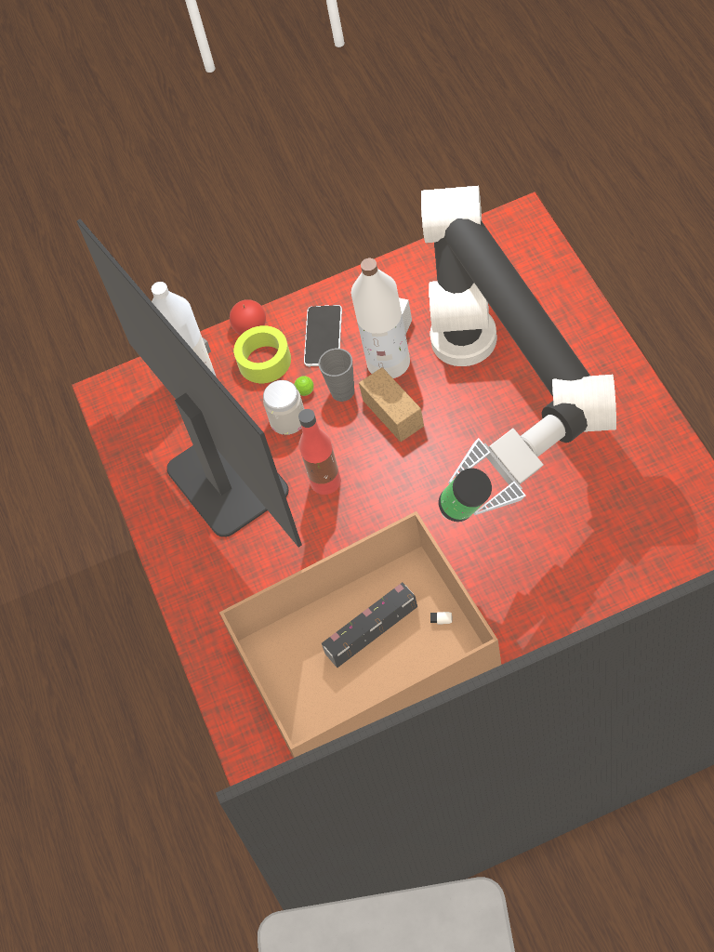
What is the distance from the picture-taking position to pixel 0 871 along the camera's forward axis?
11.179ft

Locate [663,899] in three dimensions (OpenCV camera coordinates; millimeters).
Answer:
(612, 847, 3186)

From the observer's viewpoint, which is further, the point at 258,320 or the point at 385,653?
the point at 258,320

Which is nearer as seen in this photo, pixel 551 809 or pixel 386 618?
pixel 386 618

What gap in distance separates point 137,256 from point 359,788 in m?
2.030

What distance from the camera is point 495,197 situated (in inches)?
165.49

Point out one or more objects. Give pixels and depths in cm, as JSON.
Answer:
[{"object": "cup", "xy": [337, 373], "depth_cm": 318.9}, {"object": "bottle", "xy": [380, 320], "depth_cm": 304.0}]

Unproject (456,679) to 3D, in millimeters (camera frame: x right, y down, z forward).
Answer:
(174, 355, 2782)

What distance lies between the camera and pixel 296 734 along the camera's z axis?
2.825 metres

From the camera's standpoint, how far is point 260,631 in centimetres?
294.2

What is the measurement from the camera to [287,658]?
2905 mm

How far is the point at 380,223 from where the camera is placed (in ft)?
13.812

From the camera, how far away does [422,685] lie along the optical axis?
8.978 feet

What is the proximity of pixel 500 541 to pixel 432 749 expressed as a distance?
477mm

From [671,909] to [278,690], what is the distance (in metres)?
0.952

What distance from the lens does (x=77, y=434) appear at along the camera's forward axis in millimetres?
3984

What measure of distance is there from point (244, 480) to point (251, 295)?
1310 millimetres

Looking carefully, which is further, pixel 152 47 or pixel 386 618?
pixel 152 47
